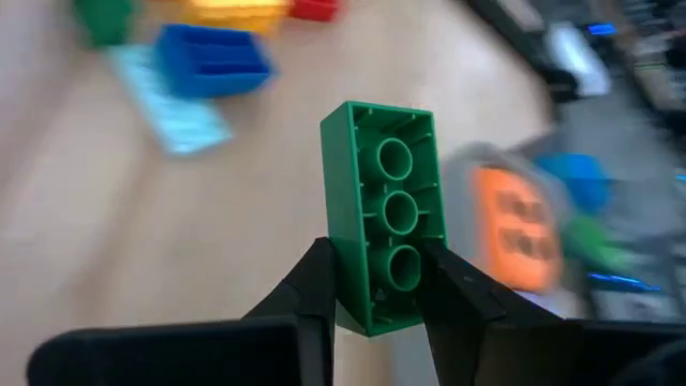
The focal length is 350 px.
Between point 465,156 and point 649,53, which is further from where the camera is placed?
point 649,53

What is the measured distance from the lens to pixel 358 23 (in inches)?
12.78

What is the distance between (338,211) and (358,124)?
26 mm

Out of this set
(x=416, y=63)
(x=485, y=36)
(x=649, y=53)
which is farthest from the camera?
(x=649, y=53)

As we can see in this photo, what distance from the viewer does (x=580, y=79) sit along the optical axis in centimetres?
60.4

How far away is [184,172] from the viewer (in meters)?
0.19

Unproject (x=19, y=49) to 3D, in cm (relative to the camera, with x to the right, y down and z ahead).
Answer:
(-15.3, -6.8, 16.1)

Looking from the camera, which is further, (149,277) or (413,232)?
(149,277)

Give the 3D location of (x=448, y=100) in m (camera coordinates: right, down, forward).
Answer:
(0.114, -0.105, 0.382)

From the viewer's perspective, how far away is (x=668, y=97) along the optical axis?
2.24 metres

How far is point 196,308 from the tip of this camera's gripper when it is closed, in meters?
0.11

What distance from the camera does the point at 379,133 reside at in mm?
108

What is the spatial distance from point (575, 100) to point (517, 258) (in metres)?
0.57

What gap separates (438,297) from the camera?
79mm

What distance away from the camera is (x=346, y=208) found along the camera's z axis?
0.313ft

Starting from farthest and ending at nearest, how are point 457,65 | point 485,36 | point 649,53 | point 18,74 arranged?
1. point 649,53
2. point 485,36
3. point 457,65
4. point 18,74

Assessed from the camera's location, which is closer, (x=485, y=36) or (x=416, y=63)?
(x=416, y=63)

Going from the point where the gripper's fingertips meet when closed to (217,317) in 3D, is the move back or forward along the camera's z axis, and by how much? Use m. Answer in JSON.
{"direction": "forward", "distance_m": 0.068}

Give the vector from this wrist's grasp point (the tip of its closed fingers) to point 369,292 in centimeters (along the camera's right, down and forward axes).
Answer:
(-0.4, 0.7, -2.0)

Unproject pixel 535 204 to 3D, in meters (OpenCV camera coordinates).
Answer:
(0.134, 0.006, 0.242)

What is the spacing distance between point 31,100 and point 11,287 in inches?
3.32

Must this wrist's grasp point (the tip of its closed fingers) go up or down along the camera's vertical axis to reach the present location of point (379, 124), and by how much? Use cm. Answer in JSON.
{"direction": "up", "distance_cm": 4.0}

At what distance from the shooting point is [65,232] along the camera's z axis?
0.15 meters

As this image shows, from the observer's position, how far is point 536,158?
13.71 inches

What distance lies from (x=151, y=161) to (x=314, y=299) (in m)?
0.15

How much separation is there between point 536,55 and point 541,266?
0.47m

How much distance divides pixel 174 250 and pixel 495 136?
1.245ft
